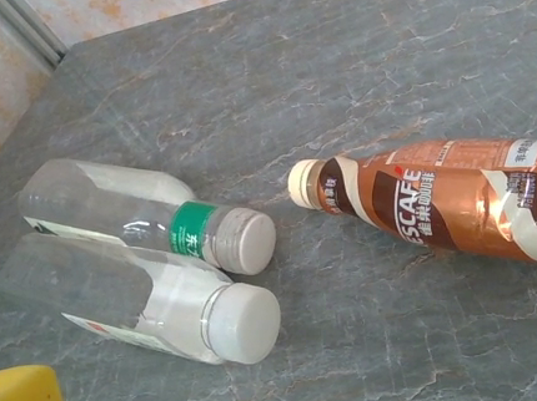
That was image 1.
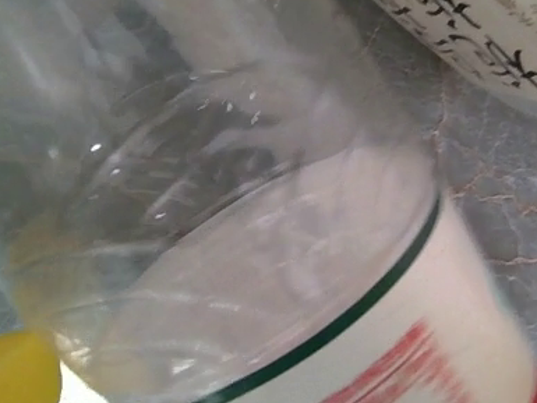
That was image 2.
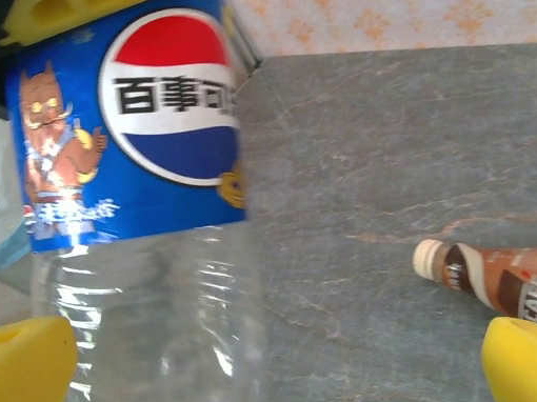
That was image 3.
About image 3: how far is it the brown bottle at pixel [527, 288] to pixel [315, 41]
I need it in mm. 551 millimetres
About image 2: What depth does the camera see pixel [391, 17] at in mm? 121 millimetres
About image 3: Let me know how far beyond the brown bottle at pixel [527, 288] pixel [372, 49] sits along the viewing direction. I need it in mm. 375 millimetres
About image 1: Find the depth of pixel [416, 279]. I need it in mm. 269 millimetres
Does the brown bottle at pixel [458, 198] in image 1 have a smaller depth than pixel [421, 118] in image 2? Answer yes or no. no
